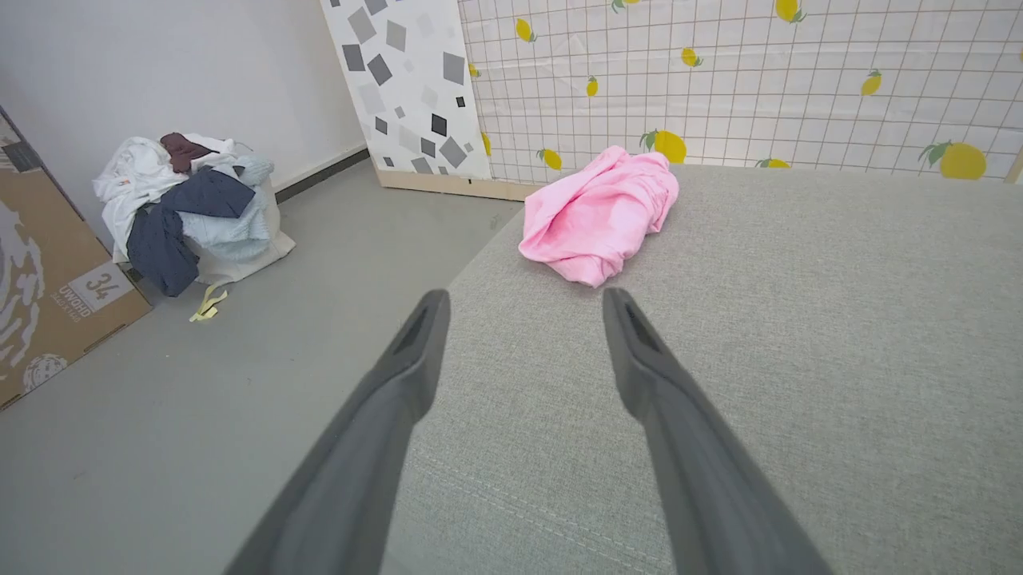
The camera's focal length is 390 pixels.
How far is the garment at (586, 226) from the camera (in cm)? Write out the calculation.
True size ≈ 16.9 cm
Edges: (531, 260), (672, 176)
Apparent size = √((672 - 531)² + (260 - 176)²) = 164 px
Distance = focal length × true size / apparent size = 390 × 16.9 / 164 = 40.2 cm
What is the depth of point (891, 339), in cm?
25.1
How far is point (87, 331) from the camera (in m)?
1.023
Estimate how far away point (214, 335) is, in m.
1.012
